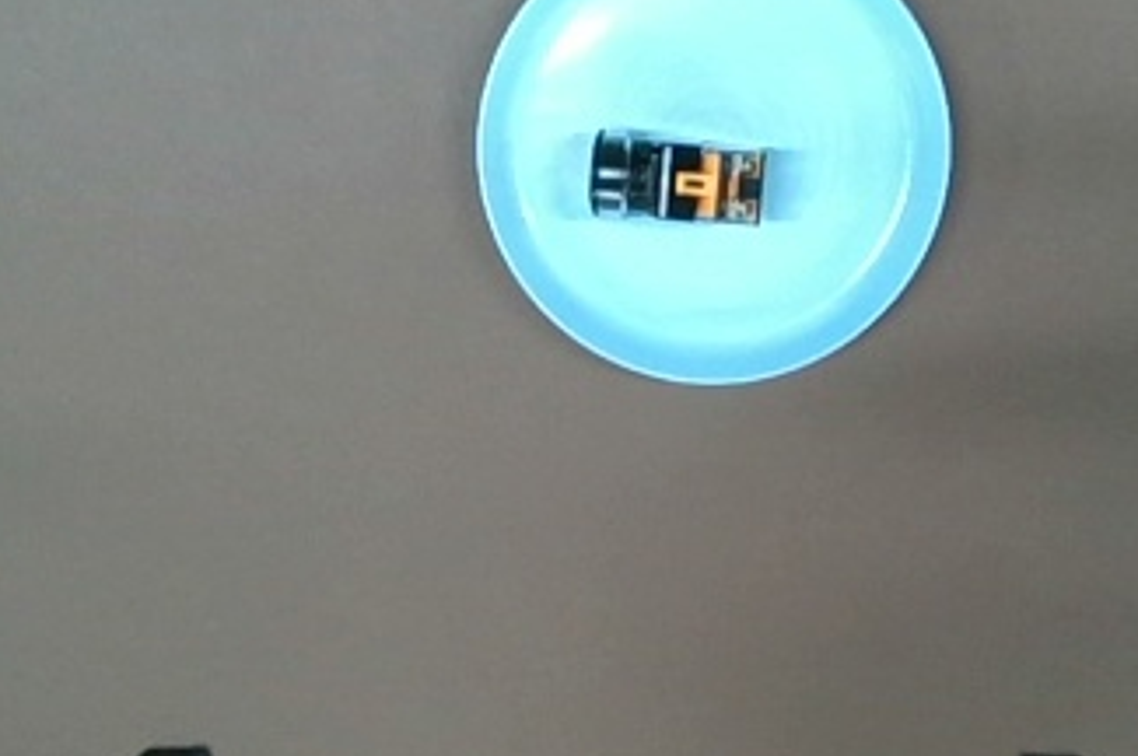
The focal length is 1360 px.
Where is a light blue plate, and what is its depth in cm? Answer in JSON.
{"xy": [733, 29], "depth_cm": 53.4}
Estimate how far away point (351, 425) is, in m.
0.576
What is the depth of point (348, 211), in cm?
55.9
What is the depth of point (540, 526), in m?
0.583
